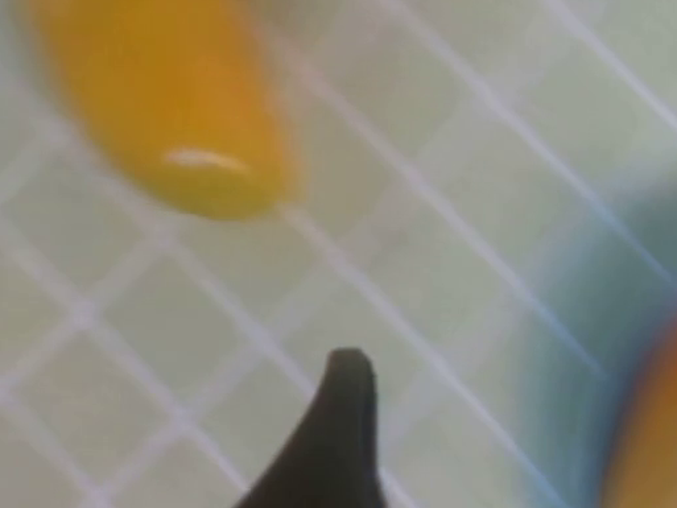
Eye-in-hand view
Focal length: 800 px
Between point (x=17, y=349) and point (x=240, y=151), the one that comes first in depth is point (x=240, y=151).
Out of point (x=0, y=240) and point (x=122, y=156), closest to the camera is point (x=122, y=156).
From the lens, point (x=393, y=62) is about 29 cm away.
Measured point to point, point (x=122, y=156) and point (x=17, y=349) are 9 cm apart.
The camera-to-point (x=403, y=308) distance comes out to 29 cm.
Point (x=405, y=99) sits 29 cm from the camera.
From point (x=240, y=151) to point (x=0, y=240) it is 11 cm.
